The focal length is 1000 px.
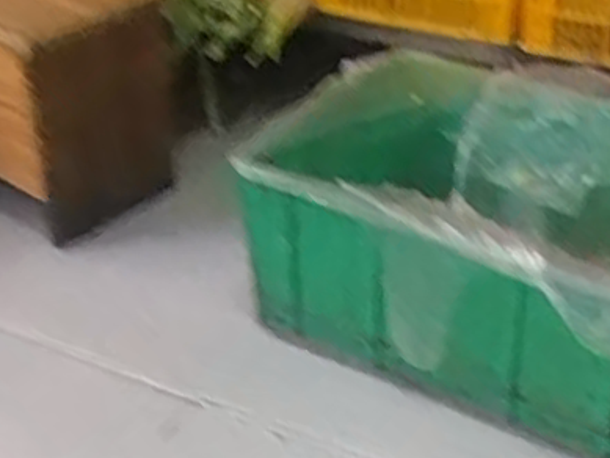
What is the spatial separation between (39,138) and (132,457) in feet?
1.715

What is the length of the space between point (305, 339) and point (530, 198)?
1.030 ft

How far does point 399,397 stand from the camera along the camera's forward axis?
108.8cm

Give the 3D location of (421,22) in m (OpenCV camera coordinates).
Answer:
(0.184, -0.330, 1.574)

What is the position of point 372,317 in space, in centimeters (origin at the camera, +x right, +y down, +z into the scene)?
(7.4, 9.8, 110.3)

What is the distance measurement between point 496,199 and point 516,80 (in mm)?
197

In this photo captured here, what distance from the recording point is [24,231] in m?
1.499

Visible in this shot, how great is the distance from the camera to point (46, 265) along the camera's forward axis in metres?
1.471

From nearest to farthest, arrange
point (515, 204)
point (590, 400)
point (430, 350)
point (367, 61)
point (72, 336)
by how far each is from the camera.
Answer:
point (590, 400) → point (430, 350) → point (515, 204) → point (367, 61) → point (72, 336)

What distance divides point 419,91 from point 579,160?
22.6cm

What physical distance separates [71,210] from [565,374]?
84.2 cm

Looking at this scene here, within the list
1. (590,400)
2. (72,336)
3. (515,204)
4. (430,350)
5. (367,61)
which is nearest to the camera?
(590,400)

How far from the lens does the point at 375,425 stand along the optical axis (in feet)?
3.526

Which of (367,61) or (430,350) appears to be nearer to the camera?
(430,350)

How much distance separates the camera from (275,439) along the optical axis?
1058mm

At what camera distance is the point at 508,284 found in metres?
0.980

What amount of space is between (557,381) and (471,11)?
2.373 feet

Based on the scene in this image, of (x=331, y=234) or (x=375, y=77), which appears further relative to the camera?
(x=375, y=77)

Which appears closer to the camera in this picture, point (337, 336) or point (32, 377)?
point (337, 336)

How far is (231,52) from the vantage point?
1.658m

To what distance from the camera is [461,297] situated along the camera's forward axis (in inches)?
40.00

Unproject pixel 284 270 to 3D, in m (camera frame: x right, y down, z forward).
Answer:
(-0.023, 0.048, 1.168)

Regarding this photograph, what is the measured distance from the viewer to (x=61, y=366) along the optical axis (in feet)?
4.751
